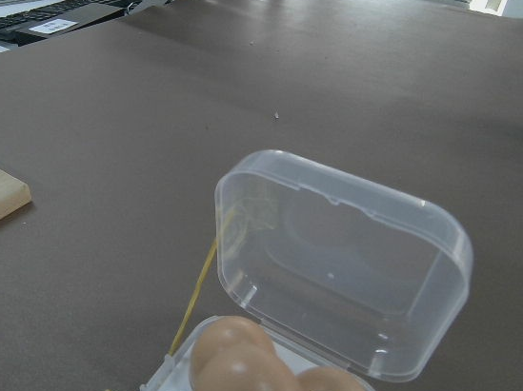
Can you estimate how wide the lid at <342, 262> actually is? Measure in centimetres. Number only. 10
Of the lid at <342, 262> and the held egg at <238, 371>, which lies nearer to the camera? held egg
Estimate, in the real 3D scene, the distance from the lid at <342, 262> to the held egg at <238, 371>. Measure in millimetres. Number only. 70
